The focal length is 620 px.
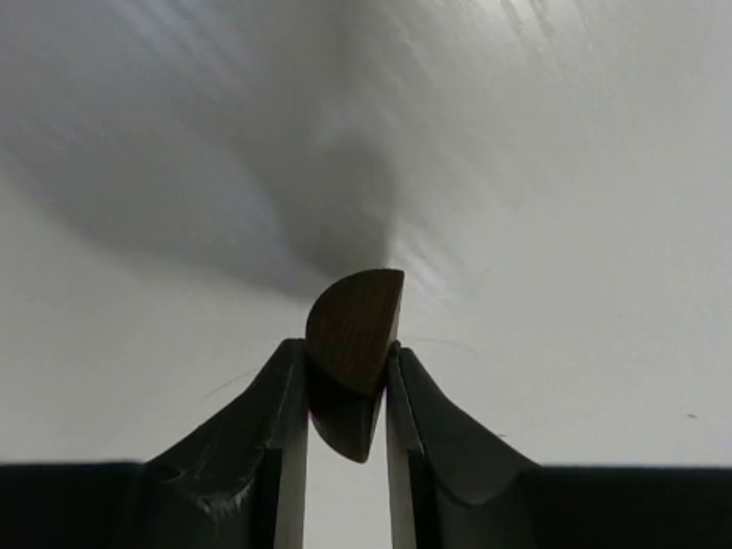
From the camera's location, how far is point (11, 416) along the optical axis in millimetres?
200

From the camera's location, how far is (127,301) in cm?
16.2

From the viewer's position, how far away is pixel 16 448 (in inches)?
8.50

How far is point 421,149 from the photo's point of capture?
13.1 cm

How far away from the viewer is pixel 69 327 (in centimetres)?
16.9

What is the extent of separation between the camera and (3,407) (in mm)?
196

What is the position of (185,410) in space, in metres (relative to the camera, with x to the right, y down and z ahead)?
(-0.059, 0.045, 0.201)

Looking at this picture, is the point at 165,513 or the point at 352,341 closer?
the point at 165,513

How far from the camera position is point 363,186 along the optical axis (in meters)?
0.138

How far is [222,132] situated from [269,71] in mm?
17

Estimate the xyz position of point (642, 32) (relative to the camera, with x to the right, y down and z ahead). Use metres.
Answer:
(0.051, -0.045, 0.114)

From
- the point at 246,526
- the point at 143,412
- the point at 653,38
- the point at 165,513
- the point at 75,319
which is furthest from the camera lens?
the point at 143,412

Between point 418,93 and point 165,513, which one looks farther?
point 418,93

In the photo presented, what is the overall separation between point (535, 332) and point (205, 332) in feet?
0.309

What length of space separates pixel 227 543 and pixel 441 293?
0.367ft

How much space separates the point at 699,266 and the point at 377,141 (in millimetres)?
94

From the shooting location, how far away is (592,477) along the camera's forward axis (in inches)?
1.36

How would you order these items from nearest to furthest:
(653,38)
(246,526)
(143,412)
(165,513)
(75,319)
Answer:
(165,513)
(246,526)
(653,38)
(75,319)
(143,412)

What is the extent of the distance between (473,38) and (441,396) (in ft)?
0.215

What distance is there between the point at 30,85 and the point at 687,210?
0.146 metres

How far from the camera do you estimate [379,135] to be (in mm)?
128

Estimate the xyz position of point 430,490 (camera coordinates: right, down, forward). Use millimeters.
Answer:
(8, 26, 73)
